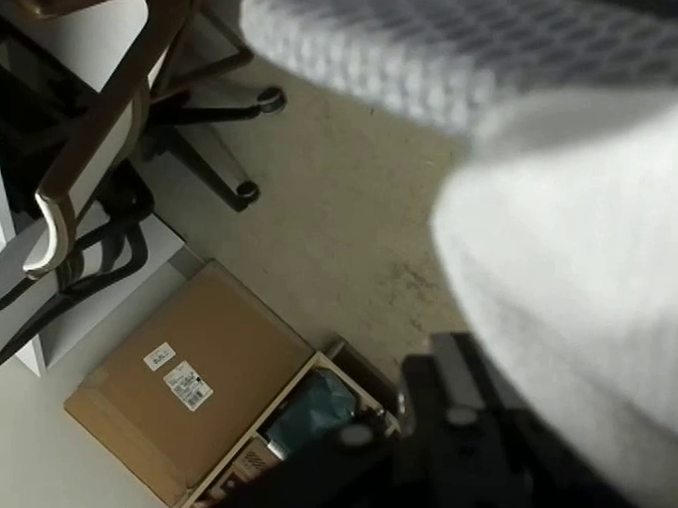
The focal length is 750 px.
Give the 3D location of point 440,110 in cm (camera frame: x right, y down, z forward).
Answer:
(1.3, -1.8, 9.6)

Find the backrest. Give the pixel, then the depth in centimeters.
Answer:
[371, 46], 10.5 centimeters

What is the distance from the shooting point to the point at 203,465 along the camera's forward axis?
2156 mm

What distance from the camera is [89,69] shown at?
1495mm

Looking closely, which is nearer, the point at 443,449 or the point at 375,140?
the point at 443,449

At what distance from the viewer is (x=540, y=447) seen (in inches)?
4.77

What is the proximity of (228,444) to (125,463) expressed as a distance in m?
0.31

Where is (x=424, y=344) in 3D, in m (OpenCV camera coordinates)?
(0.245, 0.263, 2.144)

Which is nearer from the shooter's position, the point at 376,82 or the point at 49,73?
the point at 376,82

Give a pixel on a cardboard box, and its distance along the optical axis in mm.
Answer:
[198, 380], 2268 mm

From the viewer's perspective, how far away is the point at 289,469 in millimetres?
110

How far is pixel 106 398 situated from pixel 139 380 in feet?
0.36

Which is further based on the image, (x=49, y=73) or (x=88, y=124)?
(x=49, y=73)

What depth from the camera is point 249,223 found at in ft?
7.38

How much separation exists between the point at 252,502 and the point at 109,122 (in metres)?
1.08

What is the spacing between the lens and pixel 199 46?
1.86 m

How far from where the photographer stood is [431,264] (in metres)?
1.88

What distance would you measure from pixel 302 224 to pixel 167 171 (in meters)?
0.54

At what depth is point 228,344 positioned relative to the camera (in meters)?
2.36
